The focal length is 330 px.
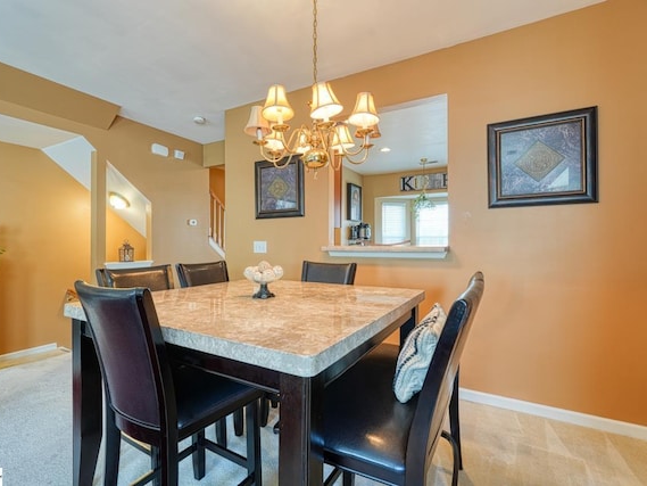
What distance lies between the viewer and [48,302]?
150 inches

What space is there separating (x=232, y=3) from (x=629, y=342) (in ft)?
10.3

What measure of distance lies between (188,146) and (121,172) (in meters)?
1.12

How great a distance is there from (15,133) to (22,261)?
140cm

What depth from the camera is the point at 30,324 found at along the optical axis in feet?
11.9

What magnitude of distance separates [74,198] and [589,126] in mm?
5127

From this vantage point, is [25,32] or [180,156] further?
[180,156]

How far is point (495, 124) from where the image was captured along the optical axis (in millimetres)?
2333

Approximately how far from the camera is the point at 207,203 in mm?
4741

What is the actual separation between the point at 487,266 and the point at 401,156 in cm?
334

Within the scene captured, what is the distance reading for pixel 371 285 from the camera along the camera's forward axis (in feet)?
9.27

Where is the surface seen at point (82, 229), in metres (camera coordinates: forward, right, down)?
(4.09, -3.09, -0.18)

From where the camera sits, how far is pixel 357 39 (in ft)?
7.78

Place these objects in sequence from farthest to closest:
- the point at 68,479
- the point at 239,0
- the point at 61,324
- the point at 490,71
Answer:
the point at 61,324, the point at 490,71, the point at 239,0, the point at 68,479

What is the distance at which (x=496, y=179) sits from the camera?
233 cm

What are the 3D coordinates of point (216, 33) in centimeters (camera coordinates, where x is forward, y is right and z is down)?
(227, -75, -146)

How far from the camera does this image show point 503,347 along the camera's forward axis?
235 cm

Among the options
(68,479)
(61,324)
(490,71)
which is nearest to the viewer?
(68,479)

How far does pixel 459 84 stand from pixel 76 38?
2766mm

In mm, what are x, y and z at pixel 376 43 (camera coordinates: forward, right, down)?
(2434, 387, -1461)

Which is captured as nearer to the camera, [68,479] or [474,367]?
[68,479]

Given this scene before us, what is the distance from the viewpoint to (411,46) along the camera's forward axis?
2470mm
